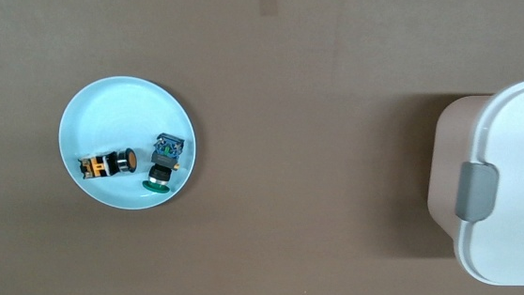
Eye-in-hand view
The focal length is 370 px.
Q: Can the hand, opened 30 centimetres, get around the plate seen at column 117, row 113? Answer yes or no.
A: Yes
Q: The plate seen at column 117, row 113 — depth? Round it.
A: Approximately 50 centimetres
